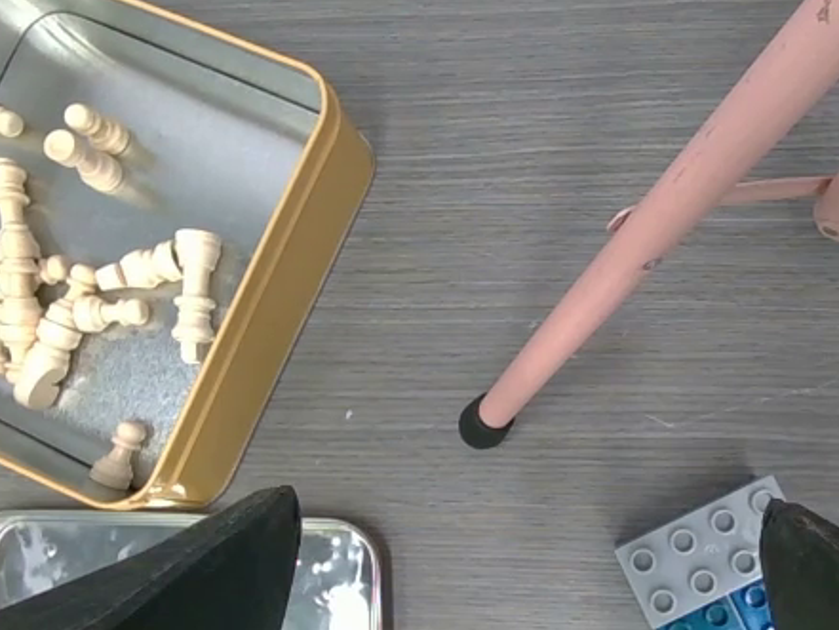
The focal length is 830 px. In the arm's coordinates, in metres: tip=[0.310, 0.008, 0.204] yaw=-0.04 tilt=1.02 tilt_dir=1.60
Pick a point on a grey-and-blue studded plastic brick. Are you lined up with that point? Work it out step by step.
Grey-and-blue studded plastic brick: at (708, 589)
Spot straight below the gripper: (579, 528)
Gap right in the picture: about 0.048 m
Gap up in the picture: about -0.021 m
Picture right, in the arm's axes = (cos(yaw), sin(yaw)) = (cos(-0.04), sin(-0.04)) = (0.999, -0.040)
Picture up, in the arm's axes = (-sin(yaw), cos(yaw)) = (0.040, 0.999)
Move = gap right * picture right + gap up * picture up = 0.048 * (0.999, -0.040) + (-0.021) * (0.040, 0.999) = (0.047, -0.023) m
Target = tip + move = (0.310, 0.008) + (0.047, -0.023) = (0.357, -0.015) m
Length of the move = sqrt(0.047^2 + (-0.023)^2) = 0.052 m
Lined up (within 0.02 m)? 0.052 >= 0.02, so no
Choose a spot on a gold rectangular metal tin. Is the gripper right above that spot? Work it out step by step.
Gold rectangular metal tin: at (271, 297)
Spot straight below the gripper: (579, 528)
Gap right in the picture: about -0.119 m
Gap up in the picture: about 0.088 m
Picture right, in the arm's axes = (cos(yaw), sin(yaw)) = (cos(-0.04), sin(-0.04)) = (0.999, -0.040)
Picture up, in the arm's axes = (-sin(yaw), cos(yaw)) = (0.040, 0.999)
Move = gap right * picture right + gap up * picture up = -0.119 * (0.999, -0.040) + 0.088 * (0.040, 0.999) = (-0.115, 0.093) m
Target = tip + move = (0.310, 0.008) + (-0.115, 0.093) = (0.195, 0.101) m
Length of the move = sqrt((-0.115)^2 + 0.093^2) = 0.148 m
Lined up (within 0.02 m)? 0.148 >= 0.02, so no
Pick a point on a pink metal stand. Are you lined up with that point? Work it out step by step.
Pink metal stand: at (680, 212)
Spot straight below the gripper: (579, 528)
Gap right in the picture: about 0.030 m
Gap up in the picture: about 0.066 m
Picture right, in the arm's axes = (cos(yaw), sin(yaw)) = (cos(-0.04), sin(-0.04)) = (0.999, -0.040)
Picture up, in the arm's axes = (-sin(yaw), cos(yaw)) = (0.040, 0.999)
Move = gap right * picture right + gap up * picture up = 0.030 * (0.999, -0.040) + 0.066 * (0.040, 0.999) = (0.033, 0.065) m
Target = tip + move = (0.310, 0.008) + (0.033, 0.065) = (0.343, 0.073) m
Length of the move = sqrt(0.033^2 + 0.065^2) = 0.073 m
Lined up (within 0.02 m)? 0.073 >= 0.02, so no
